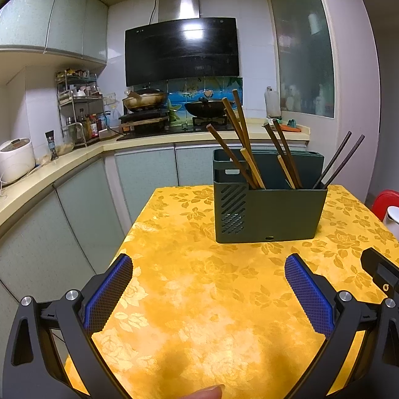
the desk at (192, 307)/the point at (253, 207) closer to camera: The desk at (192, 307)
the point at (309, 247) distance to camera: 316 millimetres
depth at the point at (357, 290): 202 millimetres
